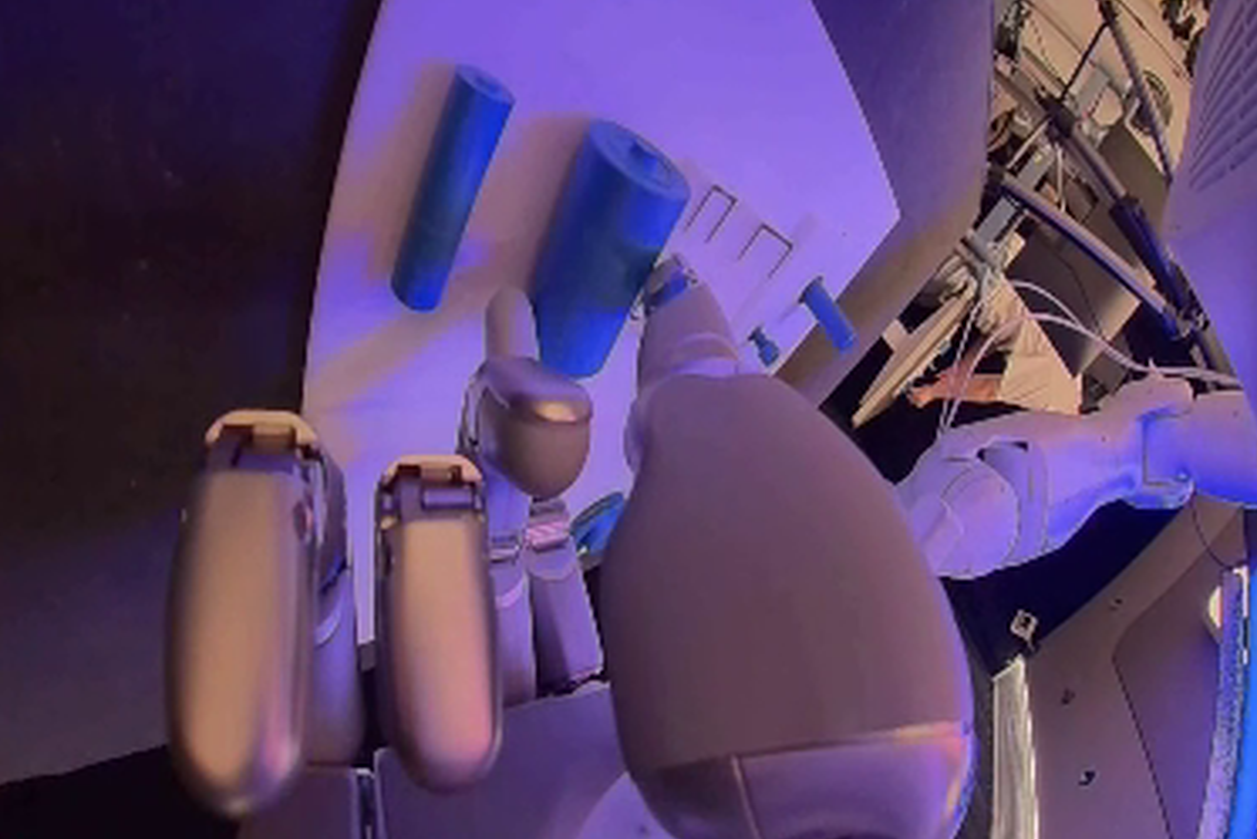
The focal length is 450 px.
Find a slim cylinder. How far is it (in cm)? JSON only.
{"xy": [449, 187], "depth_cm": 9.4}
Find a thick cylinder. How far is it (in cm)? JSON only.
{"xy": [608, 247], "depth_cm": 12.1}
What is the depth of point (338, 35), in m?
0.07
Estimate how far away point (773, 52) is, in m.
0.14
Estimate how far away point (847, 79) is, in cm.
16.8
